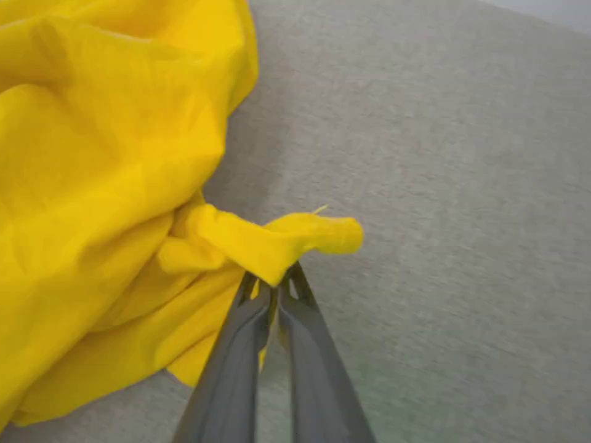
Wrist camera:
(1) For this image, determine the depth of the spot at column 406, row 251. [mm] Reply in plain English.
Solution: Along the camera's viewing axis, the spot at column 406, row 251 is 143 mm out.
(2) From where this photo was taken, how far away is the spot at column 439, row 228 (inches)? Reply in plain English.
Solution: The spot at column 439, row 228 is at a depth of 5.9 in.
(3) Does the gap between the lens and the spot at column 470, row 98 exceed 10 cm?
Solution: Yep
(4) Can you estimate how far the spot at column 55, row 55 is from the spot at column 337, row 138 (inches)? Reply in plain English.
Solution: The distance separating the spot at column 337, row 138 and the spot at column 55, row 55 is roughly 5.0 in.
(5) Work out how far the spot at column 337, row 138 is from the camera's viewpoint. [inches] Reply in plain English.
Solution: From the viewpoint of this photo, the spot at column 337, row 138 is 6.5 in away.
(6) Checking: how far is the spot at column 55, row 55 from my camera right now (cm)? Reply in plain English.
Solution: Looking through the camera, the spot at column 55, row 55 is about 10.5 cm away.
